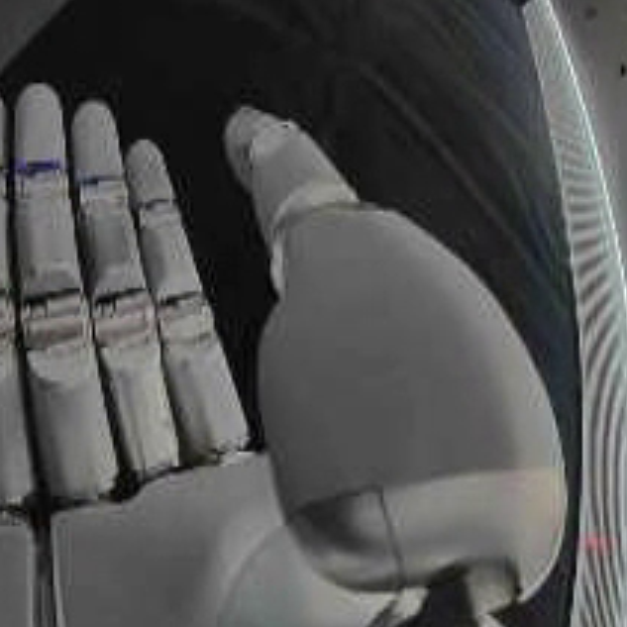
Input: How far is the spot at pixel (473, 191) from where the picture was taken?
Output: I'd say 123.6cm.
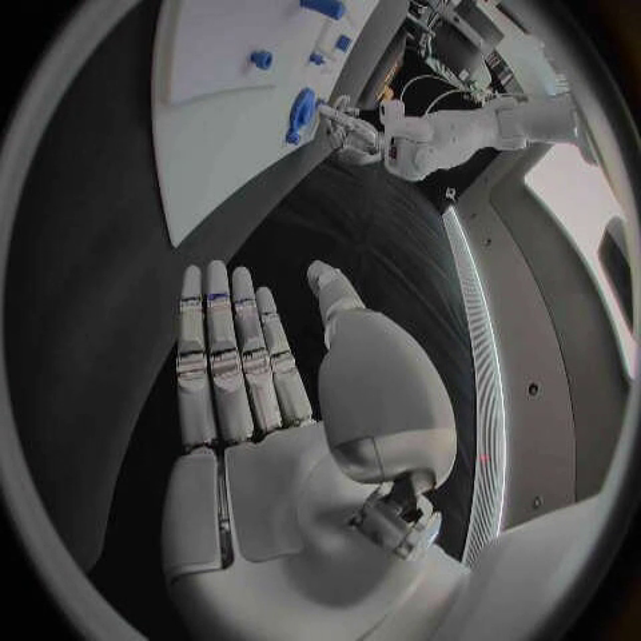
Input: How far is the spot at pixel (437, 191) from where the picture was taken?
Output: I'd say 227.5cm.
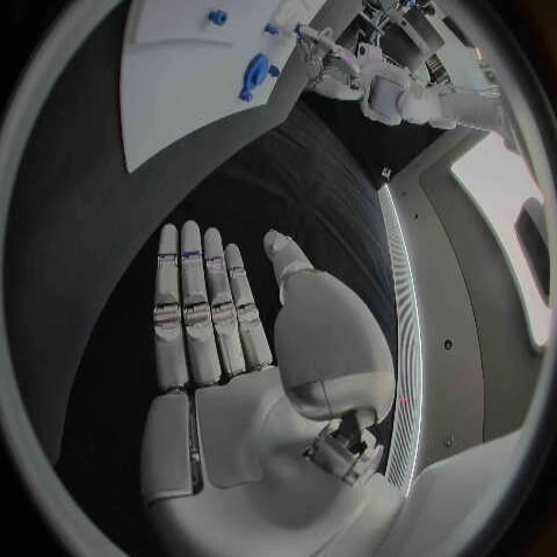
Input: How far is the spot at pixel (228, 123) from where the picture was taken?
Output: I'd say 25.6cm.
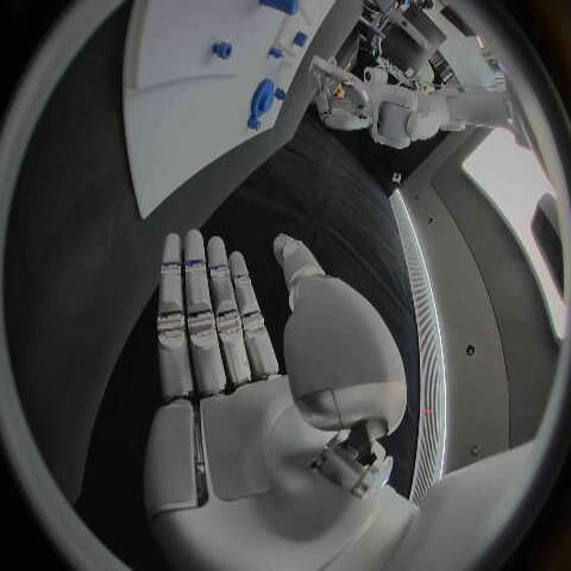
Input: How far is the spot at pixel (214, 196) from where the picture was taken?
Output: I'd say 29.8cm.
